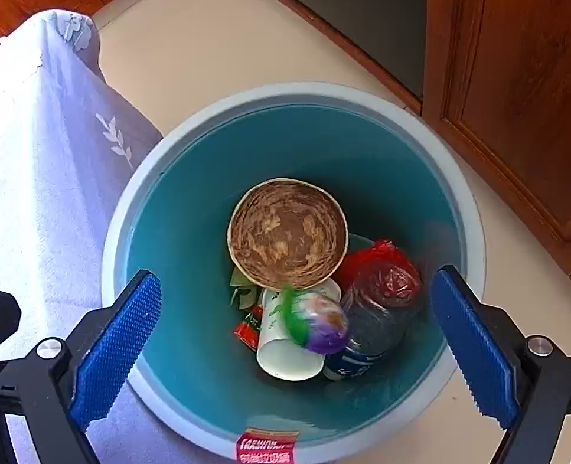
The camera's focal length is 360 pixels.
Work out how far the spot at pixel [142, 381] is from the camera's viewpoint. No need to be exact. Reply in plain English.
Close to 19cm.
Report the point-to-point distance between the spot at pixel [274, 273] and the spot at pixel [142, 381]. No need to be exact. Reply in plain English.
It comes to 16cm.
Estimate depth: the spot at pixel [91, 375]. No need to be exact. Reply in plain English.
Around 7cm.
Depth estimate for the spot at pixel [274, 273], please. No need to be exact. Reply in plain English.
Approximately 32cm.
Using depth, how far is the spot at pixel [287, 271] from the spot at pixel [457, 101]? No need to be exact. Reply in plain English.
Around 34cm.
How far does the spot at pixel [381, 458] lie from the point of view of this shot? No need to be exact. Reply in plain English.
Maybe 51cm.
